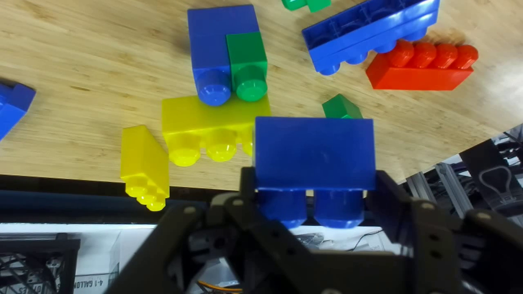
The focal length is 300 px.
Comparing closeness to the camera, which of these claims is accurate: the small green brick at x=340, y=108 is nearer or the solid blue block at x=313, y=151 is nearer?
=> the solid blue block is nearer
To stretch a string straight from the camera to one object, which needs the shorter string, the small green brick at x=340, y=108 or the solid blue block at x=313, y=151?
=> the solid blue block
